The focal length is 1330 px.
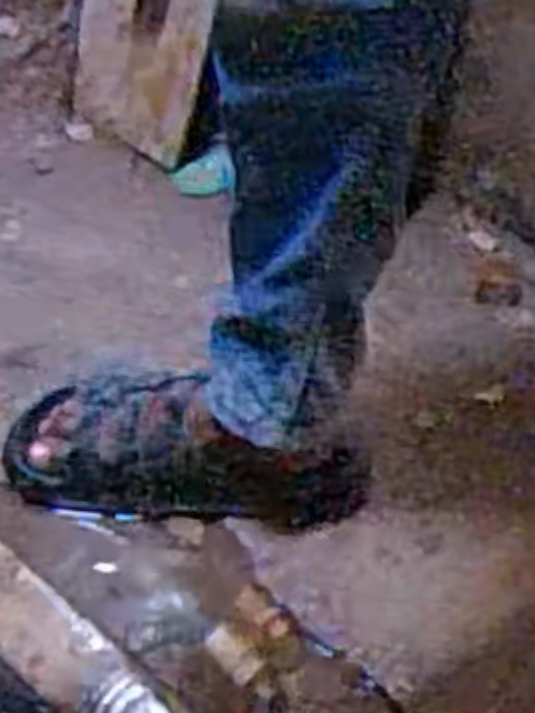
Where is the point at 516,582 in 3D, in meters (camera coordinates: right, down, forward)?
(0.188, 0.170, 1.014)

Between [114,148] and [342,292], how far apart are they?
19.01 inches

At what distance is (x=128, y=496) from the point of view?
3.369ft

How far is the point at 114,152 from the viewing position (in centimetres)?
128.7

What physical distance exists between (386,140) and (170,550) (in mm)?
366

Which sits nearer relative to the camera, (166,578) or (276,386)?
(276,386)

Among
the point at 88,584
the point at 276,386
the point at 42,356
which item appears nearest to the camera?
the point at 276,386

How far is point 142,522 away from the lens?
1.023 meters

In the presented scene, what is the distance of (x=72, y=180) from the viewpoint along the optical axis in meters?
1.258

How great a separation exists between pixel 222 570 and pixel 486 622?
0.201 meters

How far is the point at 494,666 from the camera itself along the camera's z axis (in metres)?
0.979

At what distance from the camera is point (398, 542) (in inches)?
41.01

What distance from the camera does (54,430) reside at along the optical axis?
1044 mm

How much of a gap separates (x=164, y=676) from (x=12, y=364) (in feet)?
0.996

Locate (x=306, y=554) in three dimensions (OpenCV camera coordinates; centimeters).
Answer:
(3.0, 15.2, 102.7)

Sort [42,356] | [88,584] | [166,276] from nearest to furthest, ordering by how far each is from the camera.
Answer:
1. [88,584]
2. [42,356]
3. [166,276]

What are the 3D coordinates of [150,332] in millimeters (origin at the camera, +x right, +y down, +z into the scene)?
(-107, -22, 1210)

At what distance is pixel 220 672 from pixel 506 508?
0.859 ft

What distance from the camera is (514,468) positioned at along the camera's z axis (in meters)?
1.062

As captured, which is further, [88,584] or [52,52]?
[52,52]

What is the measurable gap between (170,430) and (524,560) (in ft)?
0.946

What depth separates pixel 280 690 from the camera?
961 mm

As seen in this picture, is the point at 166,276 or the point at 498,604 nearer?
the point at 498,604
